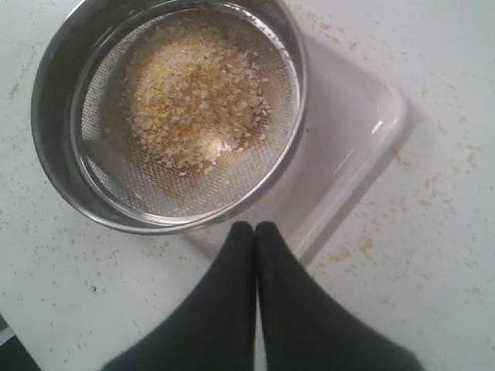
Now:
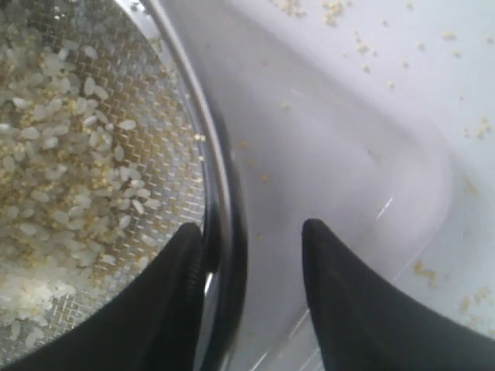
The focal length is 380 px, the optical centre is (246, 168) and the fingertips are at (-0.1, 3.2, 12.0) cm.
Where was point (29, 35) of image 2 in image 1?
[235, 47]
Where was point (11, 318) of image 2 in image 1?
[201, 158]
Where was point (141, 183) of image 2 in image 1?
[267, 103]
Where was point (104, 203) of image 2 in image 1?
[250, 109]
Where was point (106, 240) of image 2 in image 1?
[248, 126]
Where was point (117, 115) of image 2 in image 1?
[262, 76]
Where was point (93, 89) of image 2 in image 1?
[254, 66]
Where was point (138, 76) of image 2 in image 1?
[272, 66]
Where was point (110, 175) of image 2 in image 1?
[255, 98]
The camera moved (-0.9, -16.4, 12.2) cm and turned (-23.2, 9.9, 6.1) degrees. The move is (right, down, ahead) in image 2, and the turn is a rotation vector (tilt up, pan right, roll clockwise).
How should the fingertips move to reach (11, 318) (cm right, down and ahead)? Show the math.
Match in image 1: (201, 158)
Lens distortion: small
Without the rotation = (201, 158) rotated by (23.2, -9.9, -6.1) degrees = (113, -1)
Parallax in y = -1 − 318 = -319 px
Pixels from centre = -1 − 168 = -169 px
Depth = (focal length × move down − pixels from centre × move ahead) / parallax = (380 × (-16.4) − (-169) × 12.2) / (-319) = (-6232 − (-2061.8)) / (-319) = -4170.2 / (-319) = 13.1 cm
Right of the camera = (x − centre x) × depth / focal length = (11 − 246) × 13.1 / 380 = -8.1 cm
Down from the camera = (y − centre y) × depth / focal length = (318 − 168) × 13.1 / 380 = 5.2 cm
From the fingertips = (right, down, depth) − fingertips = (-8.1, 5.2, 13.1) − (-0.1, 3.2, 12.0) = (-8.0, 2.0, 1.1) cm
Would closing now pinch that exact spot? no
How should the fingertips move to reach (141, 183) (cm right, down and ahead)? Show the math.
Match in image 1: (267, 103)
Lens distortion: small
Without the rotation = (267, 103) rotated by (23.2, -9.9, -6.1) degrees = (180, -78)
Parallax in y = -78 − 183 = -261 px
Pixels from centre = -78 − 168 = -246 px
Depth = (focal length × move down − pixels from centre × move ahead) / parallax = (380 × (-16.4) − (-246) × 12.2) / (-261) = (-6232 − (-3001.2)) / (-261) = -3230.8 / (-261) = 12.4 cm
Right of the camera = (x − centre x) × depth / focal length = (141 − 246) × 12.4 / 380 = -3.4 cm
Down from the camera = (y − centre y) × depth / focal length = (183 − 168) × 12.4 / 380 = 0.5 cm
From the fingertips = (right, down, depth) − fingertips = (-3.4, 0.5, 12.4) − (-0.1, 3.2, 12.0) = (-3.3, -2.7, 0.4) cm
Would closing now pinch that exact spot? no
